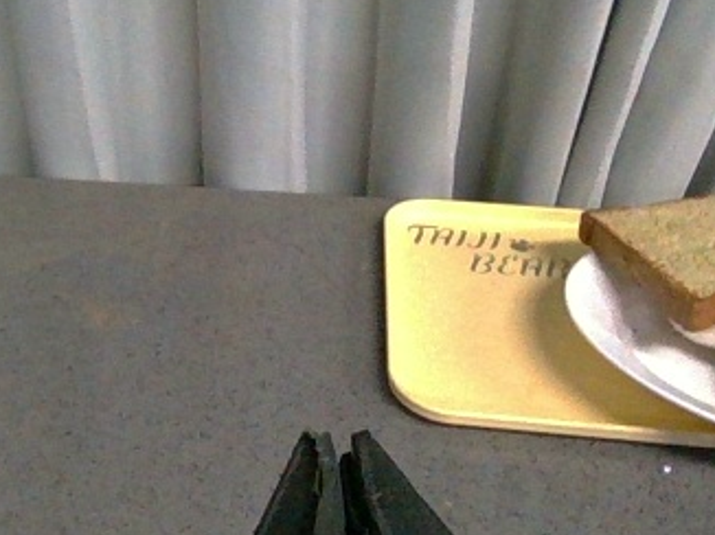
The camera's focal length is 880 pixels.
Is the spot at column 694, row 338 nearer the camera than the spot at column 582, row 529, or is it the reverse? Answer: The spot at column 582, row 529
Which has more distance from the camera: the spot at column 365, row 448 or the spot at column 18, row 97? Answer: The spot at column 18, row 97
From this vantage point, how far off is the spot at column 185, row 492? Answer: 406 millimetres
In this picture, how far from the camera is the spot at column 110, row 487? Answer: 405 millimetres
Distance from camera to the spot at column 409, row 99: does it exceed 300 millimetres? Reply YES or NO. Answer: YES
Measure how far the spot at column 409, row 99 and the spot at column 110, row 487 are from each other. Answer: 357 millimetres
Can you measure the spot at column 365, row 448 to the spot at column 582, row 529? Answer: 344 millimetres
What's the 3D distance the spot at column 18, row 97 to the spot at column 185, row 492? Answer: 378 millimetres
